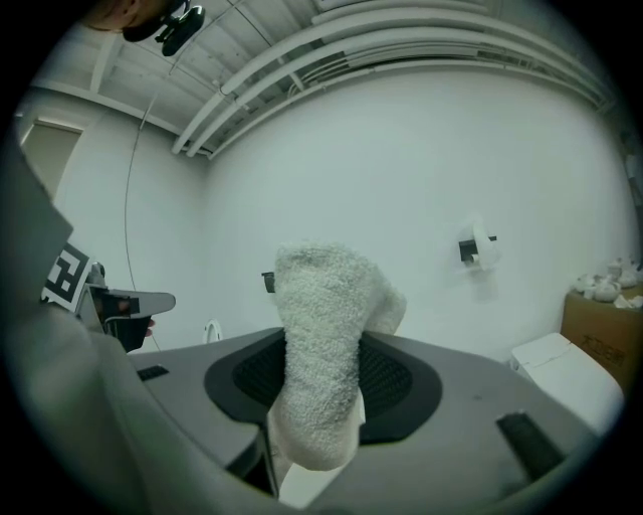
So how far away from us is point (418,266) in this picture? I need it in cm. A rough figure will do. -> Around 73 centimetres.
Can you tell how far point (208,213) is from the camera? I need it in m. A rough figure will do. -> Roughly 1.52 metres from the viewpoint.
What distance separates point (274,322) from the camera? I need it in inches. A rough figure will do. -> I'd estimate 42 inches.
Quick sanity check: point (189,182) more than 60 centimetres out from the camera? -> Yep.
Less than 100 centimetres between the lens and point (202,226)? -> Nope.
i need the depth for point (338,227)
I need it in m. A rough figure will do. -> It's about 0.91 metres away.
